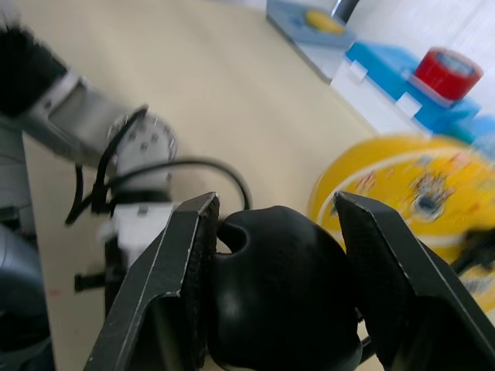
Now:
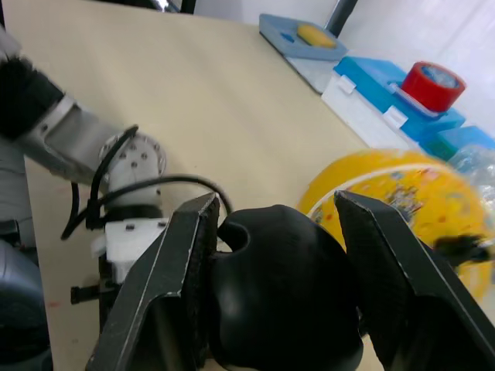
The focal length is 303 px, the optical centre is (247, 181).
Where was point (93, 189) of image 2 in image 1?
[100, 172]
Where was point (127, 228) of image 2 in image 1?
[139, 211]
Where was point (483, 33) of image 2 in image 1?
out of view
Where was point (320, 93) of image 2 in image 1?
[330, 81]
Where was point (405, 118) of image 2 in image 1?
[419, 106]
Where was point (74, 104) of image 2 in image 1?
[79, 81]
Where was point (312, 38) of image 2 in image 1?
[321, 23]
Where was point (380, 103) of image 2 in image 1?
[393, 90]
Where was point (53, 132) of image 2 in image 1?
[57, 110]
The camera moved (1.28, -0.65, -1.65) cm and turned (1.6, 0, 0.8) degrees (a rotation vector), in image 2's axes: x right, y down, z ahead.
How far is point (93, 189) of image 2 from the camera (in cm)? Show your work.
In image 1: (100, 172)
Lens distortion: small
Corrected for the turn = (100, 172) rotated by (-1.6, 0, -0.8) degrees = (100, 183)
Parallax in x = 100 − 93 = 7 px, too small to triangulate
Estimated depth ≈ 25.5 cm
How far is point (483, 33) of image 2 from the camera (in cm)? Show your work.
In image 1: out of view, so can't triangulate
Estimated depth ≈ 73.2 cm
